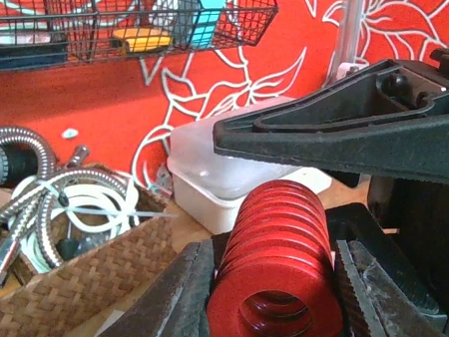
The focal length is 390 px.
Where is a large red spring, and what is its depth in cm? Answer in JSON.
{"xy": [272, 307], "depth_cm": 9.1}
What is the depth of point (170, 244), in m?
0.471
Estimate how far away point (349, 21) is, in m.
0.852
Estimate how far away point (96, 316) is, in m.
0.420
